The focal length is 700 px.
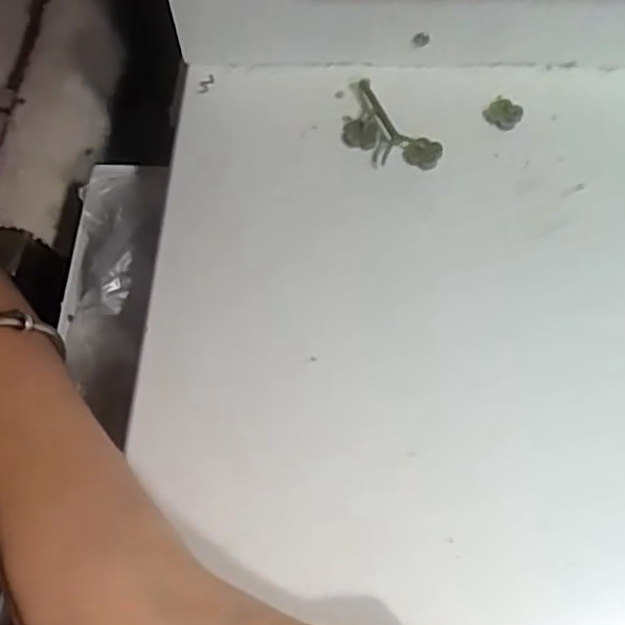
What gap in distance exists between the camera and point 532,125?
30.0cm

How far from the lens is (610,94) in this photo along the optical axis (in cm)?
30.6

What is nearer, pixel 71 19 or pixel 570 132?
pixel 570 132

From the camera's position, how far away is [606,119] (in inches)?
11.79

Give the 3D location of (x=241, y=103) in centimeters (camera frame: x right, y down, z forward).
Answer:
(-3.1, -9.1, 31.2)

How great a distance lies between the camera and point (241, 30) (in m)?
0.301

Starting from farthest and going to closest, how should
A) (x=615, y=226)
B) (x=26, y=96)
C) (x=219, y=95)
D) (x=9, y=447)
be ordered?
1. (x=26, y=96)
2. (x=219, y=95)
3. (x=615, y=226)
4. (x=9, y=447)

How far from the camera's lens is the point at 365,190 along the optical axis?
11.47 inches

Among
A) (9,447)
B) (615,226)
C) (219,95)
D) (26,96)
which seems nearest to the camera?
(9,447)

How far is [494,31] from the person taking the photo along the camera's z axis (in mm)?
299

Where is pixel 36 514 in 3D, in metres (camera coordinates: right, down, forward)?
(-0.073, 0.054, 0.181)

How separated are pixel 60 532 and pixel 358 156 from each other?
0.621 feet

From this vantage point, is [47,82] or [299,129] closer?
[299,129]

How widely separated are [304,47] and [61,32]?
201 mm

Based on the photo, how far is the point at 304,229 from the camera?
293 mm

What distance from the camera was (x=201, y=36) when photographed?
0.306 meters

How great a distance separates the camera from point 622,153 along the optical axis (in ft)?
0.961

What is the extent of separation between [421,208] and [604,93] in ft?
0.313

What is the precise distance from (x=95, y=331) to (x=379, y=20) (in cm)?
18.4

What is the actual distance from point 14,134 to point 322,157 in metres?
0.193

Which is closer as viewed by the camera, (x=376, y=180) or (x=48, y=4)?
(x=376, y=180)

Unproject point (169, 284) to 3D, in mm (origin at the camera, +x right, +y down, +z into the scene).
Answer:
(-57, -11, 280)

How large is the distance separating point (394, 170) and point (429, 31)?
6.0cm
